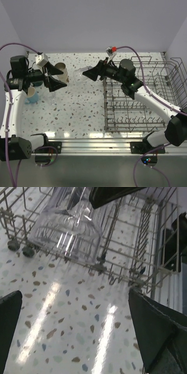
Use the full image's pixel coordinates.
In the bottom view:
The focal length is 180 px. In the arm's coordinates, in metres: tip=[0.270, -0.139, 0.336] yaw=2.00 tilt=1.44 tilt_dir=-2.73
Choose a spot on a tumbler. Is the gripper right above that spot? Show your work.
Tumbler: at (69, 221)
Where the gripper would land: (57, 353)
Offset right in the picture ~ -0.010 m (measured parallel to the ground, though from here the point appears right of the landing spot)
Offset up in the picture ~ 0.069 m
Picture right, in the arm's axes = (cos(yaw), sin(yaw)) = (cos(2.00), sin(2.00)) = (-0.416, 0.909)
Picture up, in the arm's axes = (-sin(yaw), cos(yaw)) = (-0.909, -0.416)
Move = offset right * picture right + offset up * picture up = -0.010 * (-0.416, 0.909) + 0.069 * (-0.909, -0.416) = (-0.059, -0.038) m
Target = tip + move = (0.270, -0.139) + (-0.059, -0.038) = (0.211, -0.177) m
Distance to move = sqrt((-0.059)**2 + (-0.038)**2) = 0.070 m
Lined up (within 0.02 m)? 0.070 >= 0.02, so no
